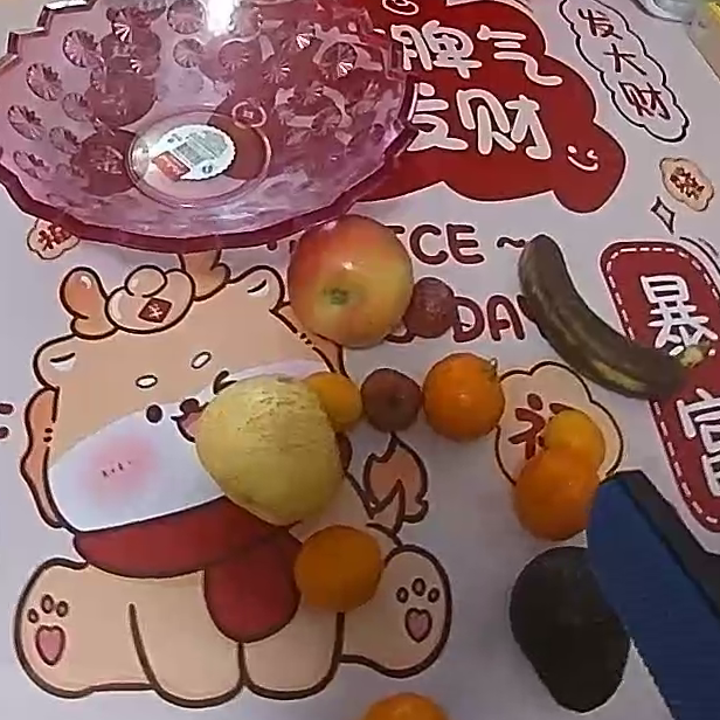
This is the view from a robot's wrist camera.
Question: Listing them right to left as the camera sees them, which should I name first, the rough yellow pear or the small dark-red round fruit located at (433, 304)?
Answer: the small dark-red round fruit

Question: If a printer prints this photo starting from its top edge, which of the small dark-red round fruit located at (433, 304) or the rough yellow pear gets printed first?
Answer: the small dark-red round fruit

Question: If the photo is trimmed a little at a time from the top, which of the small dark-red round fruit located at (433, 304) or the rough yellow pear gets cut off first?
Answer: the small dark-red round fruit

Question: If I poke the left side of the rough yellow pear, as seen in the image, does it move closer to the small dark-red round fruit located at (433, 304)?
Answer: yes

